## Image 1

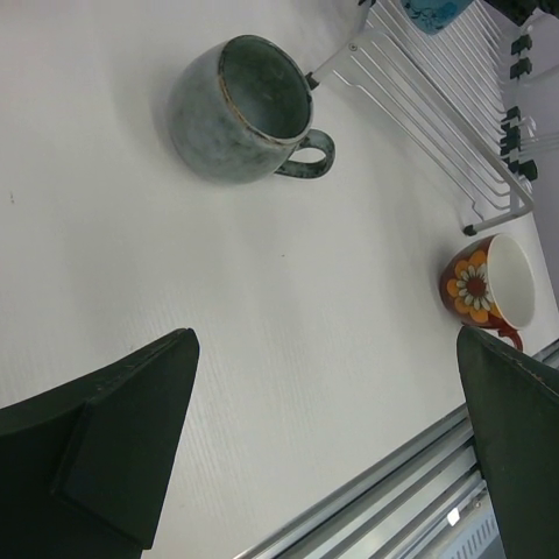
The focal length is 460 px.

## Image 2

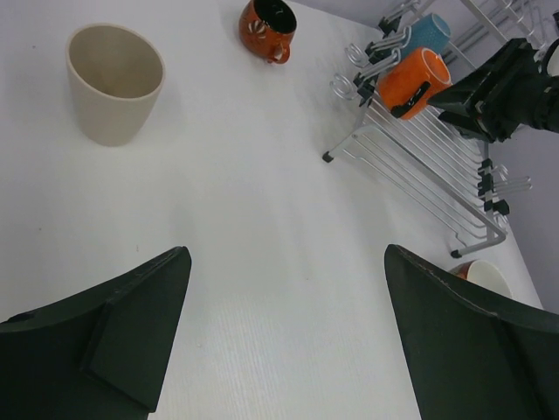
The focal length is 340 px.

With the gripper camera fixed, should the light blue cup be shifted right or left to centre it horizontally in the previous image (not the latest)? left
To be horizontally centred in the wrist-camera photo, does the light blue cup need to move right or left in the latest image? left
